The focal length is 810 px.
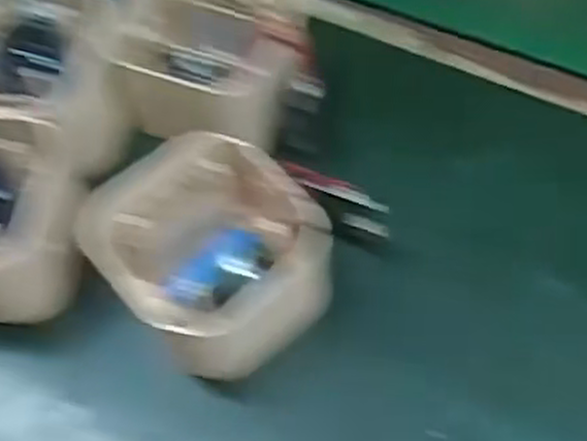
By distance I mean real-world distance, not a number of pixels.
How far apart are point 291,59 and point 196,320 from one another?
0.154m

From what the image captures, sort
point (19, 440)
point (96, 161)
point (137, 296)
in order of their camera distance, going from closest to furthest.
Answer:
point (137, 296)
point (19, 440)
point (96, 161)

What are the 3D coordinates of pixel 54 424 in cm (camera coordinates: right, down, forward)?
(-11.6, 10.0, 40.3)

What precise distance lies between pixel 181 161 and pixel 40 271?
86mm

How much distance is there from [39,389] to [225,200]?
0.132m

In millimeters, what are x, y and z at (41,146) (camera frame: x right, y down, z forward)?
(-122, -36, 407)

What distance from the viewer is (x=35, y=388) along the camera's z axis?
413 mm

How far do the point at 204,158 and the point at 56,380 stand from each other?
135 millimetres

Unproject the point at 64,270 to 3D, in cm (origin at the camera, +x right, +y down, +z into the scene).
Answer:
(-11.5, 2.5, 41.7)

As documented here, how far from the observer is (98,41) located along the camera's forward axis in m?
0.440

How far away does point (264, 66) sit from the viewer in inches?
16.93

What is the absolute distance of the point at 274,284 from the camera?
37.3 centimetres

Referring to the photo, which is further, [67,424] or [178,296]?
[67,424]

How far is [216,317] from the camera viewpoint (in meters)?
0.364

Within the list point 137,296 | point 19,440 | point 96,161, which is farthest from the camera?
point 96,161

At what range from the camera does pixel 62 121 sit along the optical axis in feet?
1.357

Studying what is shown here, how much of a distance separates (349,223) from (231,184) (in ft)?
0.203

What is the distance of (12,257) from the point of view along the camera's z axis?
1.279 feet

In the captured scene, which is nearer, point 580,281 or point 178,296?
point 178,296

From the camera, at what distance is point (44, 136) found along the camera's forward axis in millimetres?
408

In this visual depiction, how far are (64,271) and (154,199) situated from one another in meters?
0.062

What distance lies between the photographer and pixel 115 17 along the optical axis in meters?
0.450
